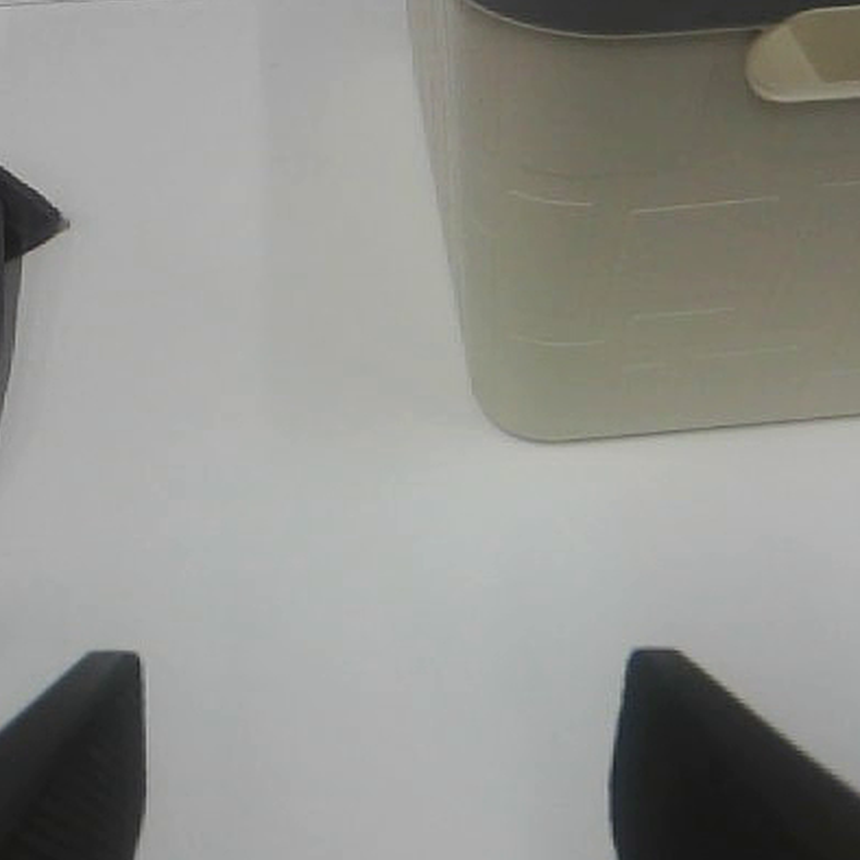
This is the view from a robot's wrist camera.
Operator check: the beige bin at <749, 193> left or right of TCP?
Right.
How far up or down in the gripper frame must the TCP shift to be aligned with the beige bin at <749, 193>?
28 mm up.
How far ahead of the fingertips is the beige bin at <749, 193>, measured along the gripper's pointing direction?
About 211 mm.
